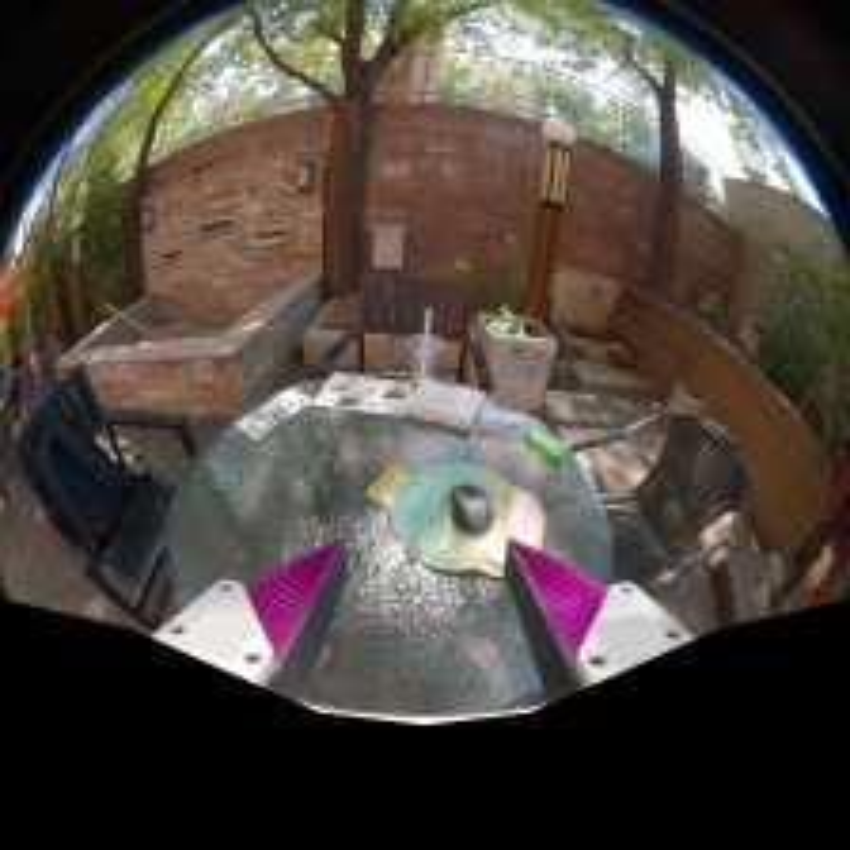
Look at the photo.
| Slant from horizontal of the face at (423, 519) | 0 deg |
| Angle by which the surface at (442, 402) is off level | 3 deg |
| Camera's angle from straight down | 53 deg |
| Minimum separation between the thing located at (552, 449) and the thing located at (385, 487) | 260 mm |
